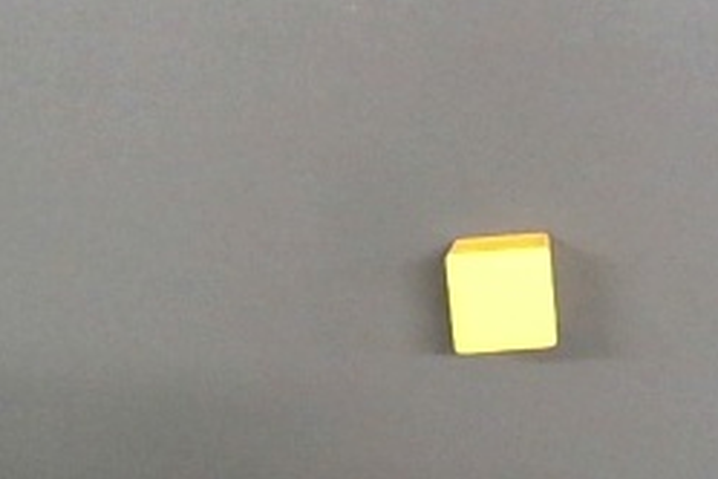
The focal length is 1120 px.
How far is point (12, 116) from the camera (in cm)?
59.6
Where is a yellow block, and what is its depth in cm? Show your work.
Location: (503, 307)
Edges: (497, 238), (506, 350)
Span in pixels = sqrt((506 - 497)^2 + (350 - 238)^2) = 112 px
Physical span ≈ 5.4 cm
Depth = focal length * physical span / span in pixels = 1120 * 5.4 / 112 = 54.0 cm
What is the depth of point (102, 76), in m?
0.589
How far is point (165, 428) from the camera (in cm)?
61.7
